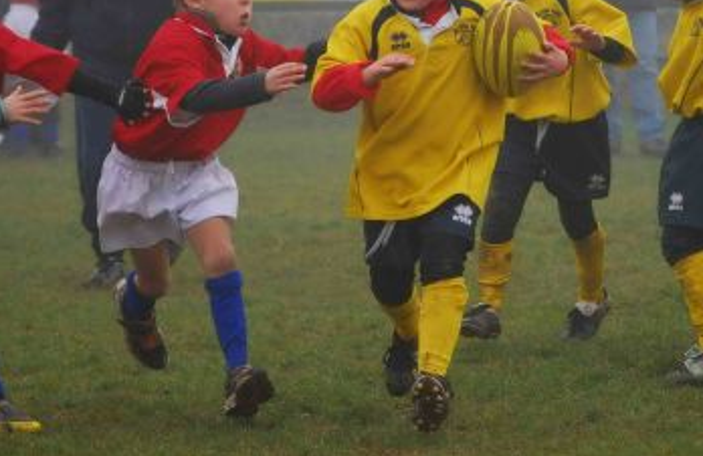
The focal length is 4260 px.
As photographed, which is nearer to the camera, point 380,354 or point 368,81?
point 368,81

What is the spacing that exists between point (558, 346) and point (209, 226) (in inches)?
106

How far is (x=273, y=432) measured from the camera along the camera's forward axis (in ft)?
47.2

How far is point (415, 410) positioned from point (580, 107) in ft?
13.3

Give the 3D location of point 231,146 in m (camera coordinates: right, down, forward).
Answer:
(-0.97, -0.66, 34.45)

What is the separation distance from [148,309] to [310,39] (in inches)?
932

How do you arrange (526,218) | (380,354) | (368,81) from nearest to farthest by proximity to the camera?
(368,81) < (380,354) < (526,218)

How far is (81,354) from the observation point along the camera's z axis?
1766 cm

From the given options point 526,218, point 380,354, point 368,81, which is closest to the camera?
point 368,81

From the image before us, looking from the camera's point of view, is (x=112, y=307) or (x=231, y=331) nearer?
(x=231, y=331)

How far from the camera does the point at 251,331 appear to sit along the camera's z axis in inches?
730

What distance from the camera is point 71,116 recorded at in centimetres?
3948

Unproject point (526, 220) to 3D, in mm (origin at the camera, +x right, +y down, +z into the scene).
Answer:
(1029, -42, 25132)

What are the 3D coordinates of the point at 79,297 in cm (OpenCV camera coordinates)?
(-132, 34, 2063)

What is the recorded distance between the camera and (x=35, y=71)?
14689 millimetres

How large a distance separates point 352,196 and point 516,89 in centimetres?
86

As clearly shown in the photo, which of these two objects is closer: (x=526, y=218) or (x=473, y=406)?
(x=473, y=406)

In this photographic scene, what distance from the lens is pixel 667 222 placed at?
15633 mm

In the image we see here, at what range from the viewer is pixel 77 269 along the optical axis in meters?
22.5

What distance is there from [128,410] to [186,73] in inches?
50.9

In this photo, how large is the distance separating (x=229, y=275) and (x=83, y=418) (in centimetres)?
76

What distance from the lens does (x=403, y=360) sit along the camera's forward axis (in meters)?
15.5

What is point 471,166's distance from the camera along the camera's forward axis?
572 inches
